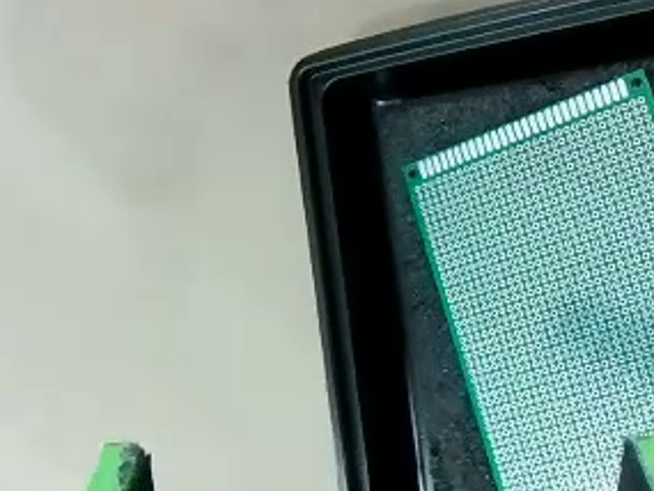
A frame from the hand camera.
Say how far the spot at x=177, y=372 is from the spot at x=226, y=67. Answer in cm.
12.4

Say how far the spot at x=377, y=19 is from the spot at x=115, y=368. Answer in cm.
18.7

Say how far the spot at x=244, y=212 is from the spot at x=242, y=200. Answer in cm.
0.4

please estimate depth for the spot at x=377, y=19
Answer in cm.
27.2

